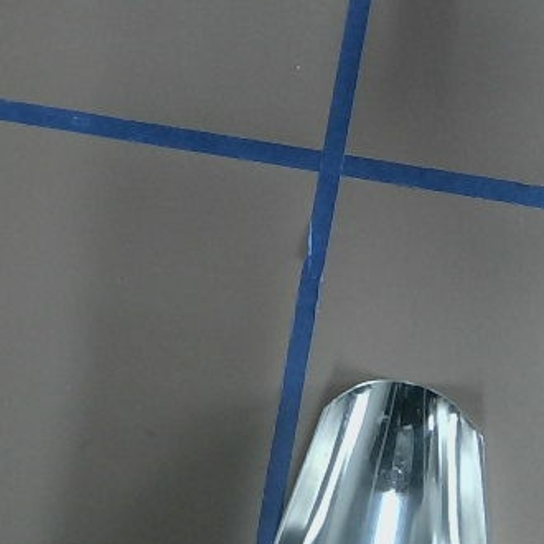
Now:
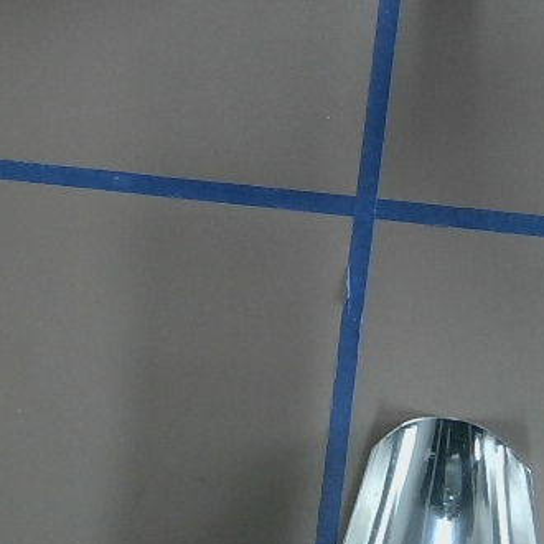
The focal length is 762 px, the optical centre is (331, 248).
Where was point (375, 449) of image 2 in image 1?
[326, 409]
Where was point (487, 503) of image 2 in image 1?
[437, 471]
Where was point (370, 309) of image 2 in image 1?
[330, 267]
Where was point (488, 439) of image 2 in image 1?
[443, 405]
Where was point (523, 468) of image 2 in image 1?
[475, 435]
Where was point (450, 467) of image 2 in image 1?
[403, 438]
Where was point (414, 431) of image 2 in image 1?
[368, 393]
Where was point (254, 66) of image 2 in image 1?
[225, 10]
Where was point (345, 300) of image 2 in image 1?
[306, 257]
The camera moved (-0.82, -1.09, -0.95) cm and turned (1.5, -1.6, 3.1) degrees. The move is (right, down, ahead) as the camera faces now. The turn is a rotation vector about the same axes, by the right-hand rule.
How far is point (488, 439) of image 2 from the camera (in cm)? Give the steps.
Same point in image 1: (443, 405)
Lens distortion: small
Without the rotation = (443, 405) rotated by (-1.5, 1.6, -3.1) degrees = (475, 420)
Parallax in y = 420 − 439 = -19 px
Pixels from centre = 420 − 248 = 172 px
Depth = (focal length × move down − pixels from centre × move ahead) / parallax = (762 × (-1.09) − 172 × (-0.95)) / (-19) = (-830.58 − (-163.4)) / (-19) = -667.18 / (-19) = 35.1 cm
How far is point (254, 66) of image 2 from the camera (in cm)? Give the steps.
Same point in image 1: (225, 10)
Lens distortion: small
Without the rotation = (225, 10) rotated by (-1.5, 1.6, -3.1) degrees = (235, 38)
Parallax in y = 38 − 66 = -28 px
Pixels from centre = 38 − 248 = -210 px
Depth = (focal length × move down − pixels from centre × move ahead) / parallax = (762 × (-1.09) − (-210) × (-0.95)) / (-28) = (-830.58 − 199.5) / (-28) = -1030.08 / (-28) = 36.8 cm
